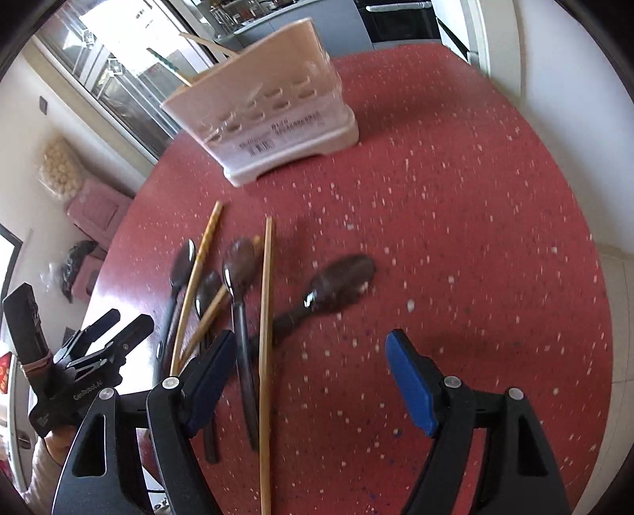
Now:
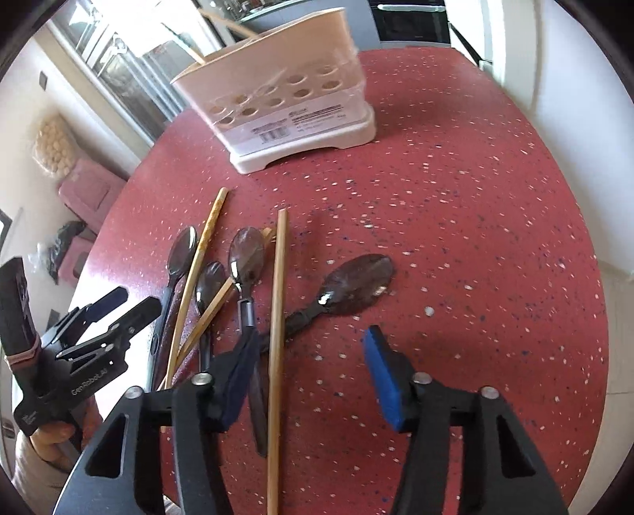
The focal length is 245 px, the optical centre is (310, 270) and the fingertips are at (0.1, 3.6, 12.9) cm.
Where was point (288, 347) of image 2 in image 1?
[277, 347]
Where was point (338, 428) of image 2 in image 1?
[324, 424]
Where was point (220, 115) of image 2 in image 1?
[208, 133]
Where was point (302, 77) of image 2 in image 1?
[278, 90]
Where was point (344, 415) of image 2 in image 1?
[330, 411]
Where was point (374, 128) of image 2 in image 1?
[356, 131]
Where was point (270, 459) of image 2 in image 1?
[261, 455]
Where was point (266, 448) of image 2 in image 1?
[258, 445]
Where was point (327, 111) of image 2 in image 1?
[306, 120]
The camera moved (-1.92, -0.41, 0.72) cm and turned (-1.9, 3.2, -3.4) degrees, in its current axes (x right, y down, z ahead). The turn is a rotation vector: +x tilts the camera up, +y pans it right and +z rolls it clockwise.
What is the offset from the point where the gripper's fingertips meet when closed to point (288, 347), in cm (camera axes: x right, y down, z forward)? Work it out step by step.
Match in image 1: (277, 347)
Lens distortion: small
With the camera's turn undone = (277, 347) rotated by (1.9, -3.2, 3.4) degrees = (259, 336)
Shift in x = 259 - 288 = -29 px
Pixels from centre = 259 - 310 = -51 px
Depth = (focal length · move right - pixels from centre · move ahead) / shift = (245 · (-1.92) - (-51) · 0.72) / (-29) = (-470.4 - (-36.72)) / (-29) = -433.68 / (-29) = 15.0 cm
Right of the camera = (x - centre x) · depth / focal length = (288 - 310) · 15.0 / 245 = -1.3 cm
Down from the camera = (y - centre y) · depth / focal length = (347 - 270) · 15.0 / 245 = 4.7 cm
From the fingertips = (right, down, depth) - fingertips = (-1.3, 4.7, 15.0) - (0.1, 3.6, 12.9) = (-1.4, 1.1, 2.1) cm
Between the fingers? no
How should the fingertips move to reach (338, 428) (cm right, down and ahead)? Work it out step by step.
Match in image 1: (324, 424)
Lens distortion: too large to triangulate
Estimated depth ≈ 11.5 cm
Right of the camera ≈ 1.5 cm
Down from the camera ≈ 8.8 cm
From the fingertips = (right, down, depth) - fingertips = (1.5, 8.8, 11.5) - (0.1, 3.6, 12.9) = (1.4, 5.2, -1.4) cm
Between the fingers? no
